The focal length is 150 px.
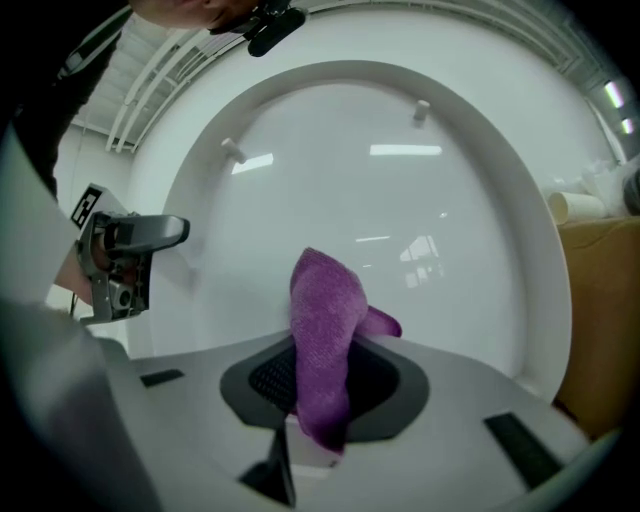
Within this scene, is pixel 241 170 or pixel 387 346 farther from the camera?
pixel 241 170

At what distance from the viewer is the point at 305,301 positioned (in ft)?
0.31

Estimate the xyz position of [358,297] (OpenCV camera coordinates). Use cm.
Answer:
(2.4, 2.9, 9.9)

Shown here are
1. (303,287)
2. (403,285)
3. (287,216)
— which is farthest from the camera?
(287,216)

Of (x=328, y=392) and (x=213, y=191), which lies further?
(x=213, y=191)

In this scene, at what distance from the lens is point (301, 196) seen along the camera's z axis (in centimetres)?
14.2

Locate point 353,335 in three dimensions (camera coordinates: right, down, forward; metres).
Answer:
(0.019, 0.052, 0.090)

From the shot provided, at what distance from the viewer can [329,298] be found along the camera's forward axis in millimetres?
91

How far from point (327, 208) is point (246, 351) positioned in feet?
0.41

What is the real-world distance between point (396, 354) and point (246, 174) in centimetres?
21.5

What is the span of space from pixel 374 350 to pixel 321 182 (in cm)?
14.6

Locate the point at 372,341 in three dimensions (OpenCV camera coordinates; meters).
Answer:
(0.029, 0.050, 0.079)

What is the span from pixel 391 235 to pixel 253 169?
16.9 cm

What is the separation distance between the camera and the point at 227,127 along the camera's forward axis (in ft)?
0.53

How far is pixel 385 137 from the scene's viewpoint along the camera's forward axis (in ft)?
0.48

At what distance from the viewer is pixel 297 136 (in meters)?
0.16

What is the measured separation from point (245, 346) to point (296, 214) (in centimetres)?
11.4

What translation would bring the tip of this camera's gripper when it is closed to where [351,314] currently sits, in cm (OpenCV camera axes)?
(2.5, -1.5, -1.4)

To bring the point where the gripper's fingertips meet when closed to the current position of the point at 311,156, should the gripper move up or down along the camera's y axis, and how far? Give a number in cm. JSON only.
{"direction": "up", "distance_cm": 16.3}

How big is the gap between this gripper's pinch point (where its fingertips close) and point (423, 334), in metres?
0.10

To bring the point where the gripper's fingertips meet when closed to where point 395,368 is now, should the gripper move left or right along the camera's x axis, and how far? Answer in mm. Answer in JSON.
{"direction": "right", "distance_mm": 39}

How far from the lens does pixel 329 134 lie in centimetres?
15.5

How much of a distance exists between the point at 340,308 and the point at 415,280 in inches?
2.97

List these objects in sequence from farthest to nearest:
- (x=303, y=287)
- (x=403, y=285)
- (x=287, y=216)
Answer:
(x=287, y=216) > (x=403, y=285) > (x=303, y=287)

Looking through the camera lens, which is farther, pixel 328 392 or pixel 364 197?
pixel 364 197

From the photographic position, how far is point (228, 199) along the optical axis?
15.0 centimetres

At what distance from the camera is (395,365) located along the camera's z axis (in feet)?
0.18
